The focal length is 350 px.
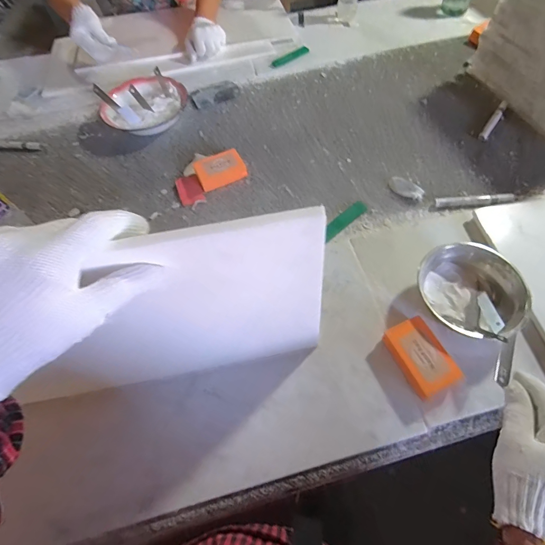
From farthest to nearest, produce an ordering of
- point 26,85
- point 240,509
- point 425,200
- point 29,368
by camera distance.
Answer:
point 26,85 → point 425,200 → point 240,509 → point 29,368

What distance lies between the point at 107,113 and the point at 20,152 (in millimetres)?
212

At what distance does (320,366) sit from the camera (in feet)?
1.60

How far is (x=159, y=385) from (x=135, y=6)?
115.1cm

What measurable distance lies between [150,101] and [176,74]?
0.410ft

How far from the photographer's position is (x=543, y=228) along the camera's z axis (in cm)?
58.2

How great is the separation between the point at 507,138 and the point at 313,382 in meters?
0.66

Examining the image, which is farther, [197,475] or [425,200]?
[425,200]

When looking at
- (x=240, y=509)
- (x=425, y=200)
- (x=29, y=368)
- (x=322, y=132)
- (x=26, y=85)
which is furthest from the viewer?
(x=26, y=85)

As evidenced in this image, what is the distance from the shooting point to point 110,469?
469 millimetres

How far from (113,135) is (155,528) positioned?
73.9 cm

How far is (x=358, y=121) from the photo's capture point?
0.76m

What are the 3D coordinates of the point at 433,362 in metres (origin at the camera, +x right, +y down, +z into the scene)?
(0.211, 0.116, 0.449)

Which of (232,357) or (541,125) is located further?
(541,125)

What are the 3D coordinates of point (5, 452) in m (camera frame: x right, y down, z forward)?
(-0.180, 0.121, 0.257)

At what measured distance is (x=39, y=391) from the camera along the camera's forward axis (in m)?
0.48

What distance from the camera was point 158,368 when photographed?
470 millimetres

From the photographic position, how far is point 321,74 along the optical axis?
2.755 ft

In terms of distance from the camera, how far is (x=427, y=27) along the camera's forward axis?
3.018ft

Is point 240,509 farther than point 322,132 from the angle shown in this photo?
No

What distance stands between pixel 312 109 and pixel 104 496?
2.604ft

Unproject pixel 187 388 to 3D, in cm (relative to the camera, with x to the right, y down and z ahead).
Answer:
(-11.4, 15.7, 49.7)

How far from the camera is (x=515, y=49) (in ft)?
2.21
